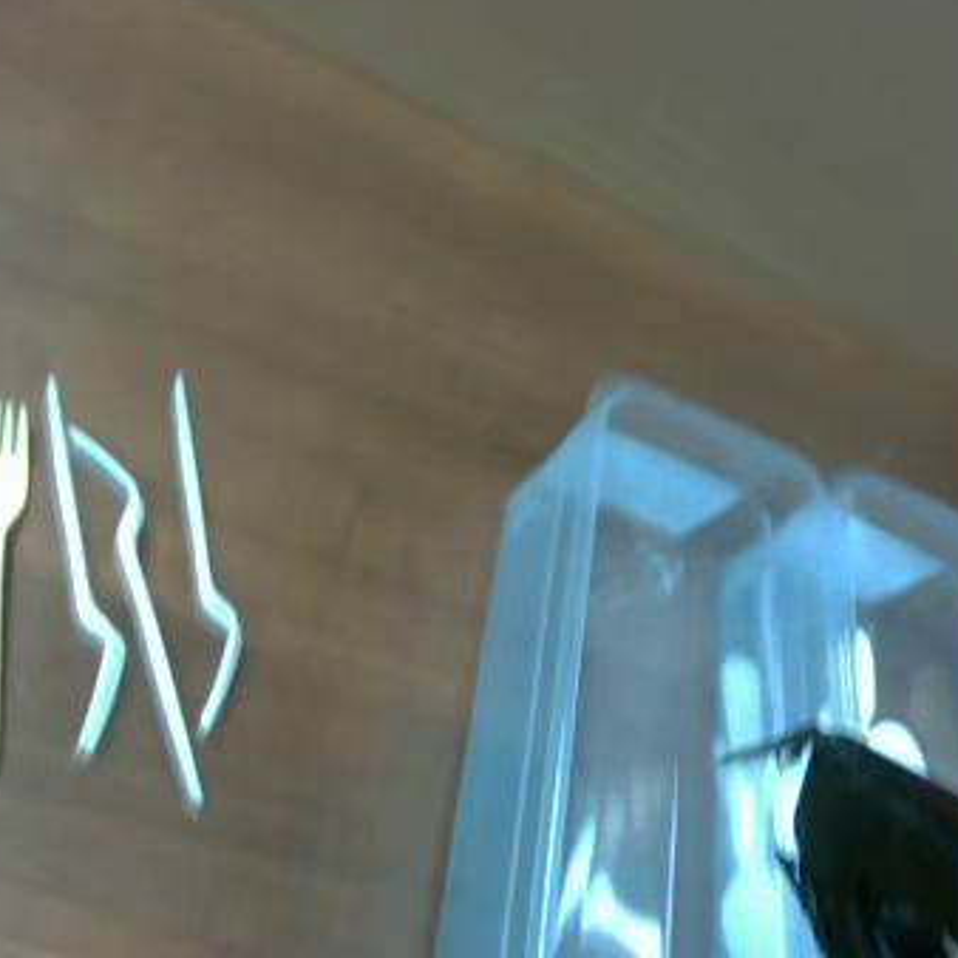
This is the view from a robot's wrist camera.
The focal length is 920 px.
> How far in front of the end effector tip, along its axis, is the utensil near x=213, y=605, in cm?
26.7 cm
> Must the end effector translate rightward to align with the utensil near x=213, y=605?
No
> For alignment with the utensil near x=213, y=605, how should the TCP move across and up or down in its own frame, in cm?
Left: 6.7 cm / down: 17.0 cm
